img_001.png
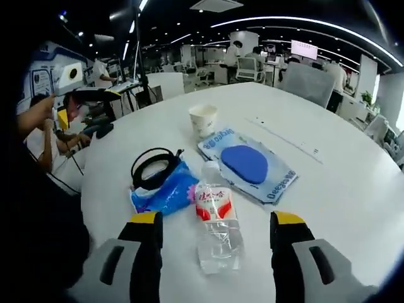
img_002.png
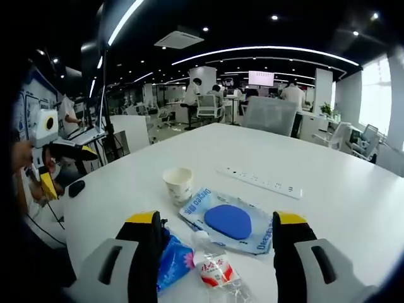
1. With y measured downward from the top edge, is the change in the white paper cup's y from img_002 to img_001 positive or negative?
negative
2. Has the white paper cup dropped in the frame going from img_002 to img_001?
no
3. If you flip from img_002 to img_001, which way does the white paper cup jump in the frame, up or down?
up
